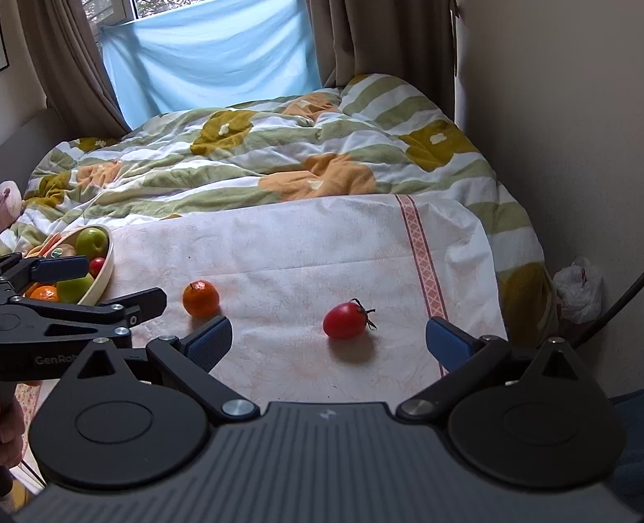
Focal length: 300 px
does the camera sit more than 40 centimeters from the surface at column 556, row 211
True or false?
true
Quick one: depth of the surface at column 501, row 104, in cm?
Depth: 80.3 centimeters.
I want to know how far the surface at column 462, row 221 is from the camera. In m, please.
About 0.298 meters from the camera.
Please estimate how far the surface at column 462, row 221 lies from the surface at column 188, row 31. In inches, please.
I'd say 61.3 inches.
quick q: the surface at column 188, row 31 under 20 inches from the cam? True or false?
false
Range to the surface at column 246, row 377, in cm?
It's about 24.0 centimeters away.
